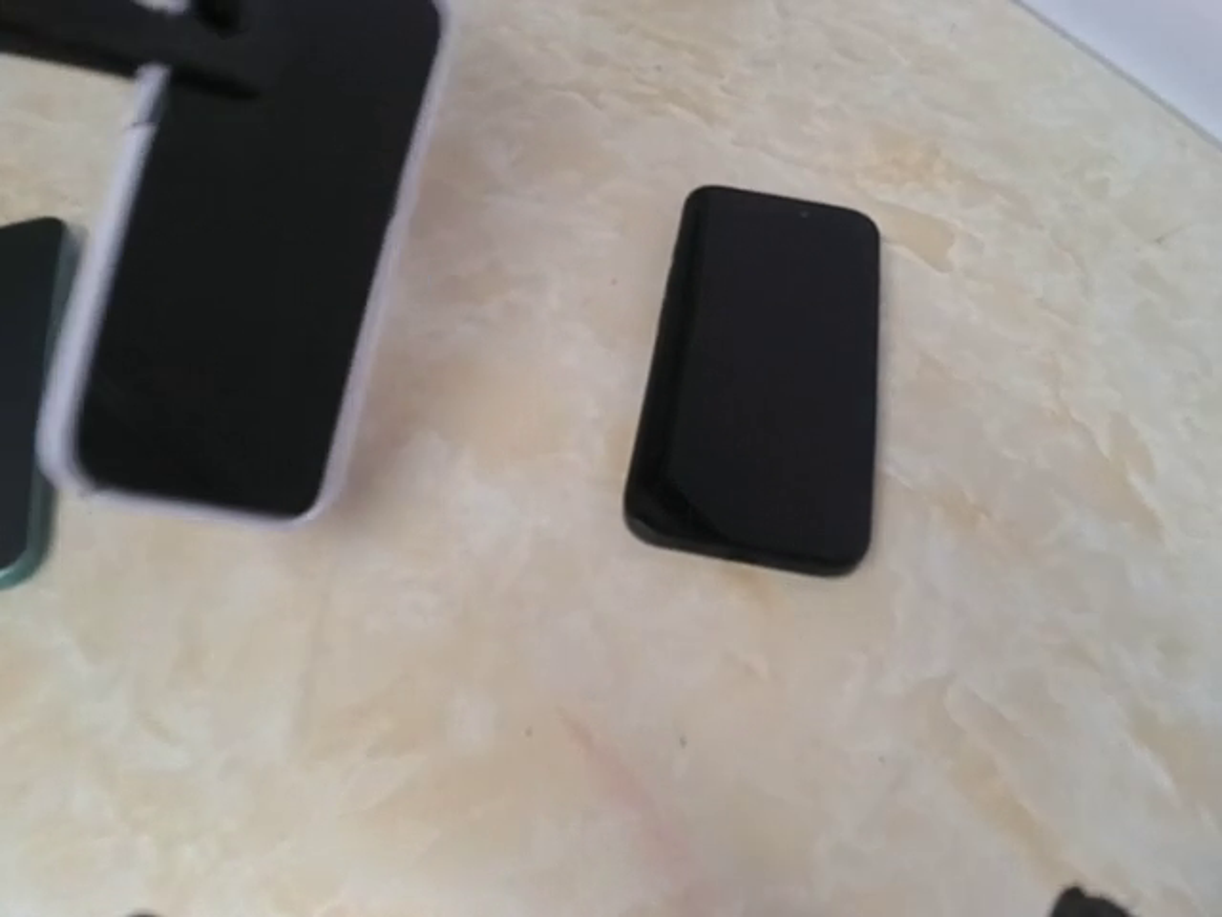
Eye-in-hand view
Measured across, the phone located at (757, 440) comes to 71 millimeters.
